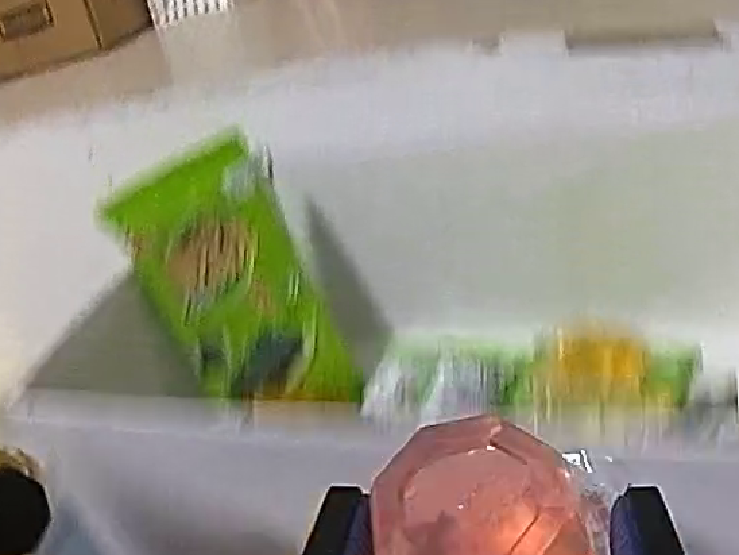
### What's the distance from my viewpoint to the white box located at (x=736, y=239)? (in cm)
Estimated at 37 cm.

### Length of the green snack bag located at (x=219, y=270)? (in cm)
It measures roughly 12 cm.

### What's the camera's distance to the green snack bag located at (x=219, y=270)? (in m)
Maybe 0.34 m.

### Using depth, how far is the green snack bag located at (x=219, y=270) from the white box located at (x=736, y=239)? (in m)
I'd say 0.23 m.

